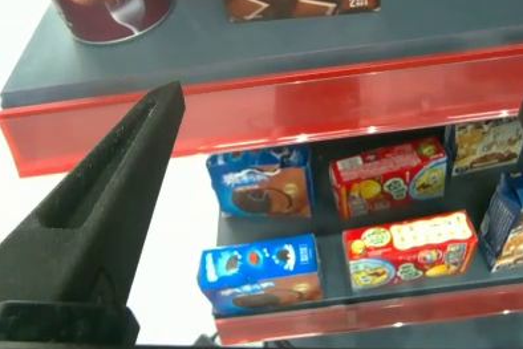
Query: A card covers exactly one half of the image, left or right. Which half must it be if the red wafer box at x=406, y=251 is showing?
Result: Left.
Query: Which side edge of the image, right or left, would the red wafer box at x=406, y=251 reach if pushed sideways along the longest route out?
Result: Left.
